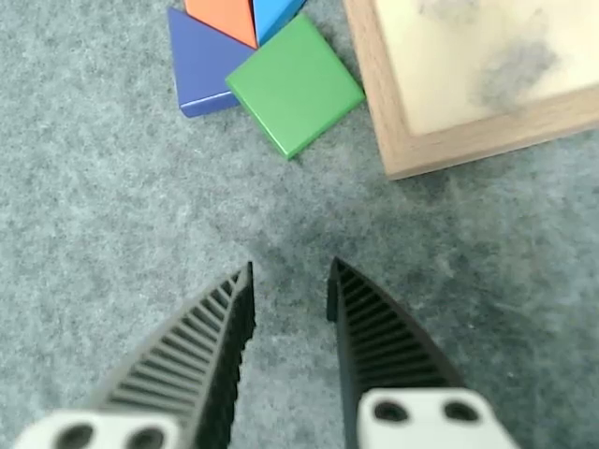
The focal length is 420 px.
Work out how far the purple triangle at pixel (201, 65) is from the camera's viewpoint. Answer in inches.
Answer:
Approx. 6.3 in.
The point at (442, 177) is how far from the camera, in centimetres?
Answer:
Approx. 13.9 cm.
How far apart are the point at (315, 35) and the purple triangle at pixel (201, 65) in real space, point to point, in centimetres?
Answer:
Approx. 4.6 cm.
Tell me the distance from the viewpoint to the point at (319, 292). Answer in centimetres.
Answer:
Approx. 14.3 cm.
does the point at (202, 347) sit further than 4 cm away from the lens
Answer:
Yes.
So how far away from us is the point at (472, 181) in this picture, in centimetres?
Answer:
Approx. 13.6 cm.
